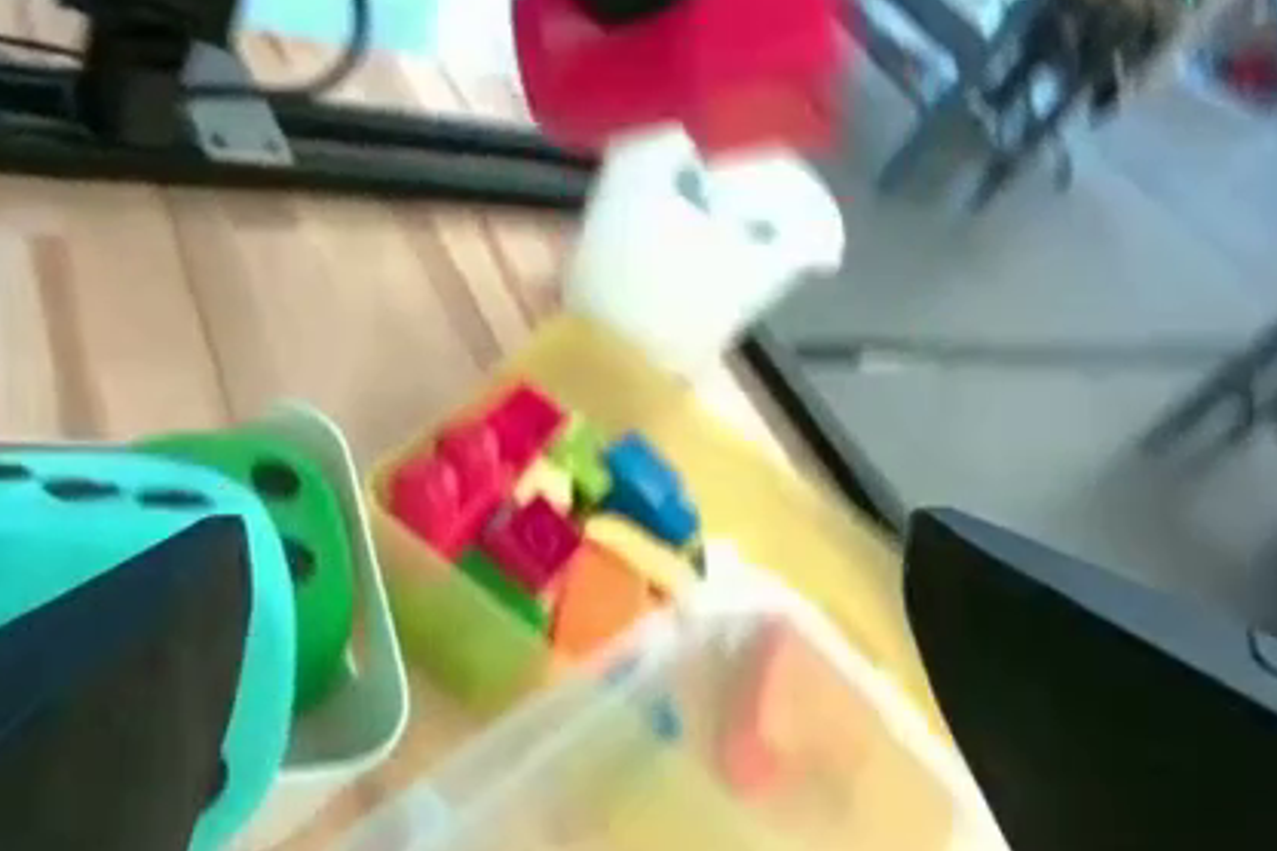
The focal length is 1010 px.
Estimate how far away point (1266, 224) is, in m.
4.68
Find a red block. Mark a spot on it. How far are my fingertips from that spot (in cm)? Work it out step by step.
Where the fingertips would meet: pixel (604, 569), depth ≈ 10.9 cm
Red block: pixel (528, 540), depth ≈ 41.0 cm
Ahead = object depth - fingertip depth = 41.0 - 10.9 = 30.1 cm
Right of the fingertips ≈ -0.2 cm
Down from the fingertips ≈ 3.9 cm
Total distance = √(ahead² + right² + down²) = √(30.1² + (-0.2)² + 3.9²) = 30.4 cm
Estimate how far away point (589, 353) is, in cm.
52.5
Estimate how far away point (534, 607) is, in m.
0.40
